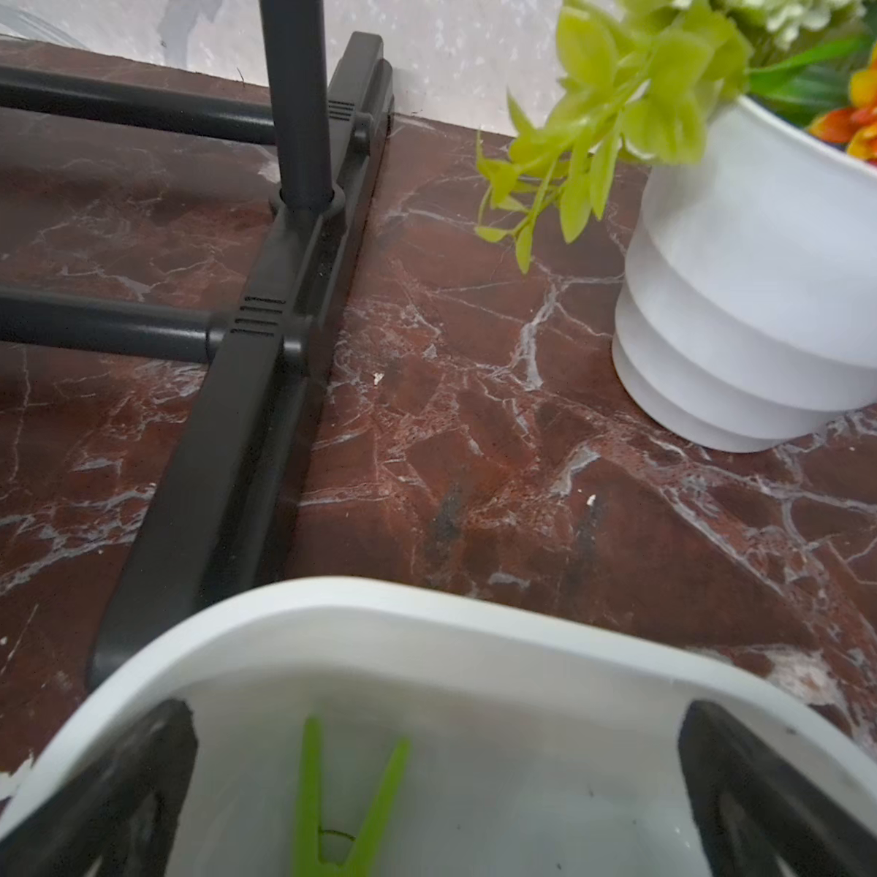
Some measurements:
Q1. Relative to my gripper, is the green clothespin on the left or the right? Use a full sentence.
A1. To bring the tool in line with the green clothespin, nudge it left.

Q2. Would the jaws have to travel up or down in the wrist-cam image to be aimed directly at the green clothespin? Use a full sentence.
A2. To aim directly at the green clothespin, the end effector must shift, in its own camera frame, down.

